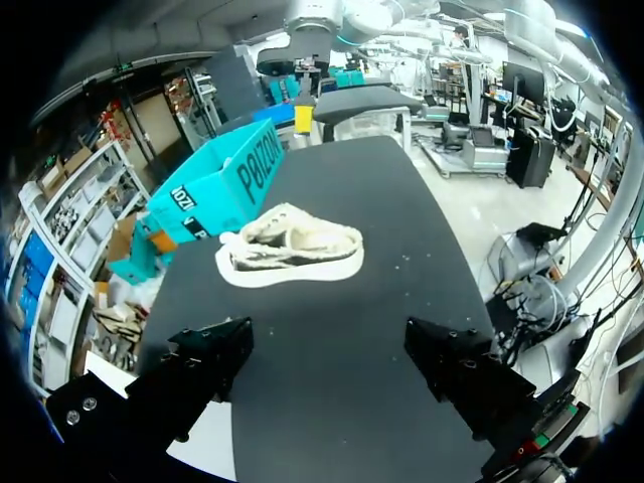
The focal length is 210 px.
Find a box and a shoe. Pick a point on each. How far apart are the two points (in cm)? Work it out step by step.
Box: pixel (215, 193), depth: about 38.9 cm
Shoe: pixel (309, 259), depth: about 30.7 cm
Gap in the image plane: about 24.3 cm
Depth gap = 38.9 - 30.7 = 8.2 cm
Straight-line distance = sqrt(gap in the image plane^2 + depth gap^2) = sqrt(24.3^2 + 8.2^2) = 25.6 cm
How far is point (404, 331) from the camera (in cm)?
25.4
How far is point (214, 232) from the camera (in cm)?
47.7
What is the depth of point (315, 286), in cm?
33.3
